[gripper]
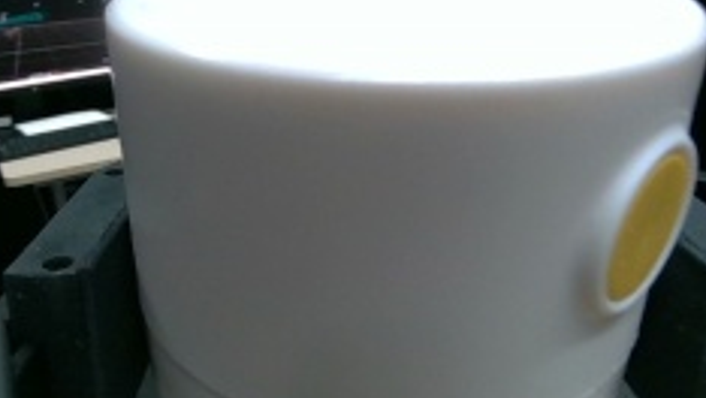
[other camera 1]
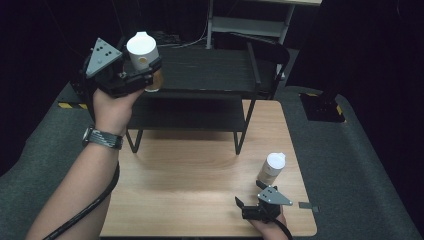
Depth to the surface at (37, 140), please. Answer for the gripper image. It's roughly 1.72 m from the lens.
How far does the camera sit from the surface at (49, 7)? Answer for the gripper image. Close to 1.90 m.
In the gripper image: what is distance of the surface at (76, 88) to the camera 2.07 m, roughly.
